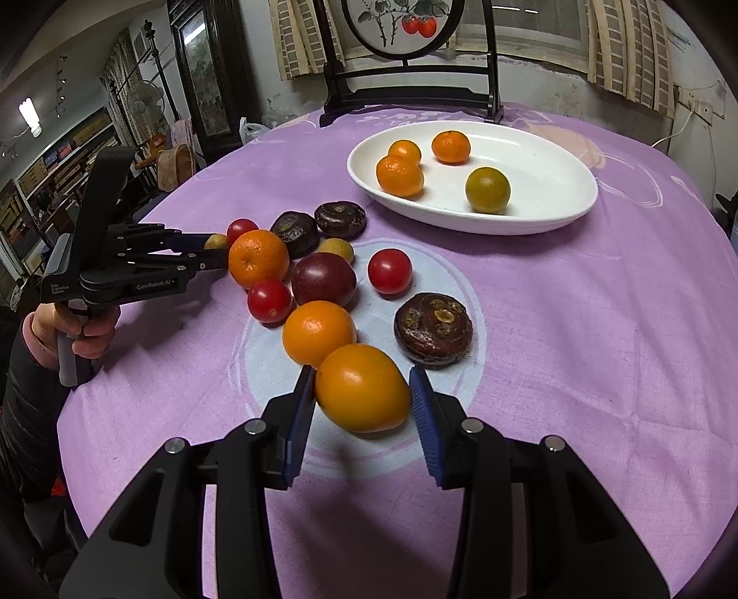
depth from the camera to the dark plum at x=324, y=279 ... 159 mm
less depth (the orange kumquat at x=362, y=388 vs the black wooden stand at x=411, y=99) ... The orange kumquat
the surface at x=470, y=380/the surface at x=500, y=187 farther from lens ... The surface at x=500, y=187
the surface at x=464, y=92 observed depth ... 387 mm
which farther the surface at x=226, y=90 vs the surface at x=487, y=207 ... The surface at x=226, y=90
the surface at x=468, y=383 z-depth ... 134 mm
